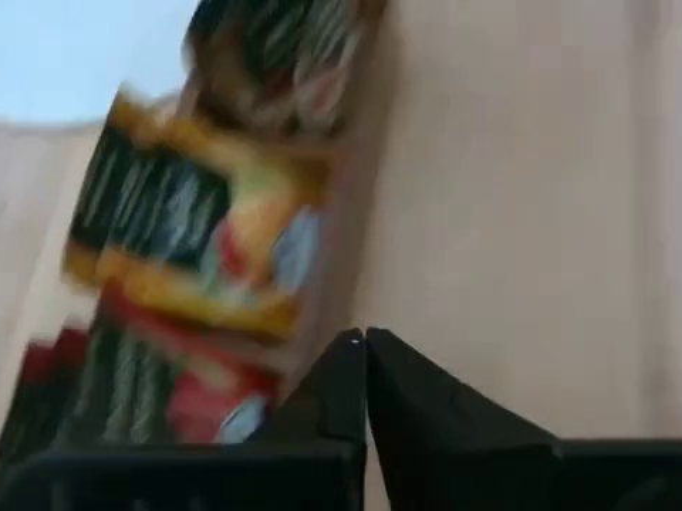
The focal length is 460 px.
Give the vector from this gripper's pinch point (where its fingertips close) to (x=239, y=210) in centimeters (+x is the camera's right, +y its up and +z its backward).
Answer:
(-3.9, 3.6, -4.9)

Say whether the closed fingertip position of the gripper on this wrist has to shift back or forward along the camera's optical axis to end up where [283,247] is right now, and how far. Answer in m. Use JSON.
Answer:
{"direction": "forward", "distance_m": 0.053}

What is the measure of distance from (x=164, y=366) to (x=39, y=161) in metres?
0.193

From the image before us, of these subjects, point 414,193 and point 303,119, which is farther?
point 414,193

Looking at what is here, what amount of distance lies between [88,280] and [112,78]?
0.591 feet

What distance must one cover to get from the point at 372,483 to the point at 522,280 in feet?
0.330

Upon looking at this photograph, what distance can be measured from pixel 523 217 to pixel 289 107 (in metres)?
0.109

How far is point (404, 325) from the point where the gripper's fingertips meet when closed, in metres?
0.088

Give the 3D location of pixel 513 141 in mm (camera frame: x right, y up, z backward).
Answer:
(78, 52, -213)

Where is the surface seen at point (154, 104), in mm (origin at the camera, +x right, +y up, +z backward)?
(-107, 87, -258)

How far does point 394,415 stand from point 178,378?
0.310 ft

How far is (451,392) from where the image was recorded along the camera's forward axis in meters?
0.072

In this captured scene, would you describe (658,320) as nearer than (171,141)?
No

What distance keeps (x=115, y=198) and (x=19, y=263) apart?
0.140 metres

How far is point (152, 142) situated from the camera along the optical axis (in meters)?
0.154

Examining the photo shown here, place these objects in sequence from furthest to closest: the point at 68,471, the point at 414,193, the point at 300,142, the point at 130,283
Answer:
the point at 414,193 > the point at 300,142 > the point at 130,283 > the point at 68,471

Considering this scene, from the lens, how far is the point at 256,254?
16.0 cm

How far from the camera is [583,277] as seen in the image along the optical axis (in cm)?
18.8

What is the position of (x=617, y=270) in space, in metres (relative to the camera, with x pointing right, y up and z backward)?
(0.109, -0.006, -0.187)

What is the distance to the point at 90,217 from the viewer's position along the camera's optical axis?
148 mm

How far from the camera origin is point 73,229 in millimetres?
146

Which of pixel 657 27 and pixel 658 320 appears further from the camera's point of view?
pixel 657 27

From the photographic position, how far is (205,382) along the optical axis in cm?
14.8

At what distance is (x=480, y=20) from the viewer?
238 millimetres

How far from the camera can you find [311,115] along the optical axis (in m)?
0.170

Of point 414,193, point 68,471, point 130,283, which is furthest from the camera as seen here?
point 414,193

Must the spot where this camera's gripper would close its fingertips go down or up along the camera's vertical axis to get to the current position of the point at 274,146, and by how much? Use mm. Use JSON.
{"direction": "up", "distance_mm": 59}
